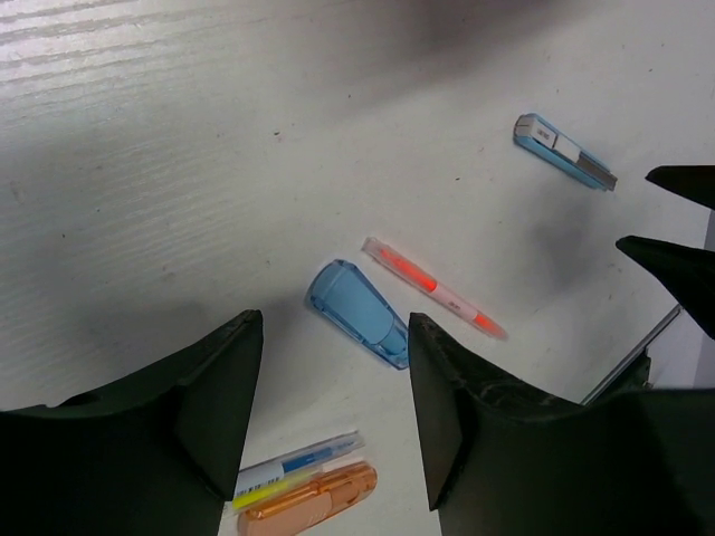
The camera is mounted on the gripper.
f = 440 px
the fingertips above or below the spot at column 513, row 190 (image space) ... Below
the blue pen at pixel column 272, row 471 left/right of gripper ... Left
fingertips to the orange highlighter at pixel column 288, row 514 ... 13.4 cm
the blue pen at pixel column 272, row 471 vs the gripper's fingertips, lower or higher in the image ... Lower
